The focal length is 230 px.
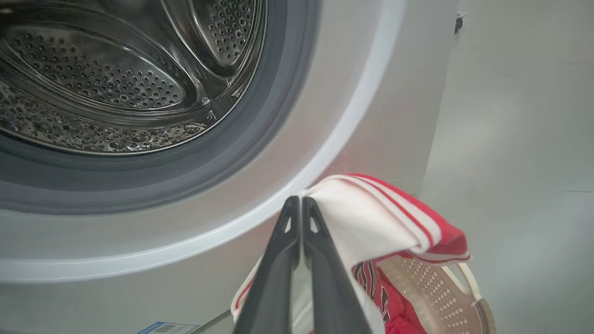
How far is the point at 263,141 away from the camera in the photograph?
0.246 m

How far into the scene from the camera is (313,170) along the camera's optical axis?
0.277m

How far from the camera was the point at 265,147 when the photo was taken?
252 millimetres

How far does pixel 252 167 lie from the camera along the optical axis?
26.3cm

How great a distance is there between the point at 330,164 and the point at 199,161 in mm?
151

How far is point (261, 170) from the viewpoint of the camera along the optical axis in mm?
267

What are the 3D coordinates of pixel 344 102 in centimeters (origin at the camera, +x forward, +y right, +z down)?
(23.8, 5.0, -8.1)

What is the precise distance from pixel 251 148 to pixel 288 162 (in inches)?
1.87

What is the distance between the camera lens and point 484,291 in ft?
1.367

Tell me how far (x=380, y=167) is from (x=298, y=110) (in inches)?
6.61

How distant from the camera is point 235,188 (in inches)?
10.58

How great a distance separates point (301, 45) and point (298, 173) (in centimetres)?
14.1

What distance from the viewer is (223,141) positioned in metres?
0.231

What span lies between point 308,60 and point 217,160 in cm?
13.6

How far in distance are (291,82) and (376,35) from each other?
3.41 inches

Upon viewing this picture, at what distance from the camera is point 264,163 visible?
263 mm

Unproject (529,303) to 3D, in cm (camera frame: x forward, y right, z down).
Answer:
(39.5, 43.7, 23.3)

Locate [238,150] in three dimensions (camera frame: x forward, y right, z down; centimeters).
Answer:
(24.4, -6.2, -3.0)
